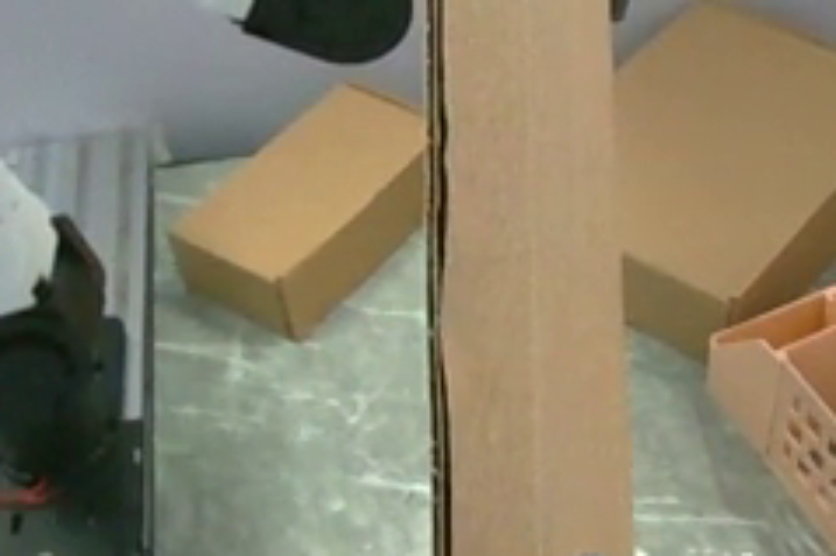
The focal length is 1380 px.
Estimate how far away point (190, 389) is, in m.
0.84
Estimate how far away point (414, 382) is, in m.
0.85
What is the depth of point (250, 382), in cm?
84.5
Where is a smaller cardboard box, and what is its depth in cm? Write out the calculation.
Position in the image: (316, 211)
Endpoints: (260, 154), (370, 271)
Apparent span = sqrt((370 - 260)**2 + (271 - 154)**2) = 161 px
True span ~ 10.8 cm
Distance from the camera = focal length * true span / apparent span = 1380 * 10.8 / 161 = 92.6 cm
